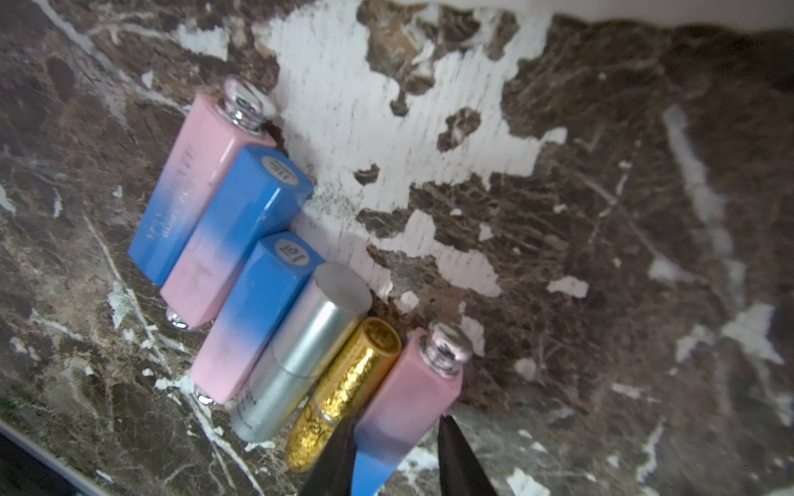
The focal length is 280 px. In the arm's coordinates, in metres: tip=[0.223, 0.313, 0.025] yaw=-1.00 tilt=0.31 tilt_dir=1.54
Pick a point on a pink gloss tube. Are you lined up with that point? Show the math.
Pink gloss tube: pixel (420, 388)
Going straight down, the gripper lands at: (396, 407)
Gap right in the picture ≈ 0.009 m
Gap up in the picture ≈ 0.010 m
Picture right, in the arm's axes = (cos(yaw), sin(yaw)) = (cos(-1.00), sin(-1.00)) = (0.540, -0.841)
Picture up, in the arm's axes = (-sin(yaw), cos(yaw)) = (0.841, 0.540)
Move = gap right · picture right + gap up · picture up = 0.009 · (0.540, -0.841) + 0.010 · (0.841, 0.540) = (0.013, -0.002) m
New position = tip + move = (0.223, 0.313) + (0.013, -0.002) = (0.236, 0.311) m
Distance to move = √(0.013² + (-0.002)²) = 0.013 m
Lined up (within 0.02 m)? 0.013 < 0.02, so yes
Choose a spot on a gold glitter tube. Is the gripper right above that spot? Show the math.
Gold glitter tube: pixel (357, 373)
Going straight down, the gripper lands at: (396, 407)
Gap right in the picture ≈ -0.014 m
Gap up in the picture ≈ 0.009 m
Picture right, in the arm's axes = (cos(yaw), sin(yaw)) = (cos(-1.00), sin(-1.00)) = (0.540, -0.841)
Picture up, in the arm's axes = (-sin(yaw), cos(yaw)) = (0.841, 0.540)
Move = gap right · picture right + gap up · picture up = -0.014 · (0.540, -0.841) + 0.009 · (0.841, 0.540) = (0.000, 0.017) m
New position = tip + move = (0.223, 0.313) + (0.000, 0.017) = (0.223, 0.330) m
Distance to move = √(0.000² + 0.017²) = 0.017 m
Lined up (within 0.02 m)? 0.017 < 0.02, so yes
